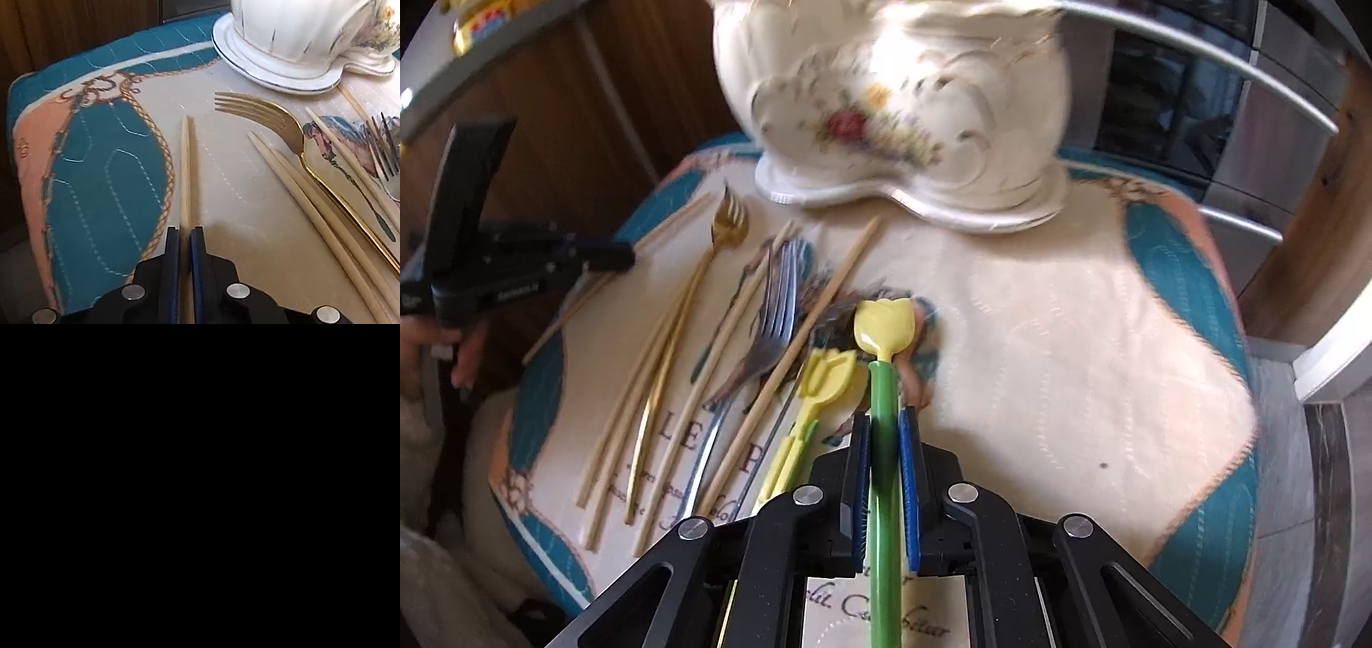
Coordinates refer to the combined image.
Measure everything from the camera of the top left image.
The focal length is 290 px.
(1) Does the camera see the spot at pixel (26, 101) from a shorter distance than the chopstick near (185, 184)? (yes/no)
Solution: no
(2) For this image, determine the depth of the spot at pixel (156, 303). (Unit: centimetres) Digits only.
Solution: 7.3
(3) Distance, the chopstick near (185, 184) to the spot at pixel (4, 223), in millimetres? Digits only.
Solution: 512
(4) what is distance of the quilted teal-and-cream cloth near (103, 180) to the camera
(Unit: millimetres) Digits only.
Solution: 141
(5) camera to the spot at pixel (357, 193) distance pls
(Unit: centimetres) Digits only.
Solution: 15.8
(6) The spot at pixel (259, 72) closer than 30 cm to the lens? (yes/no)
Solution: yes
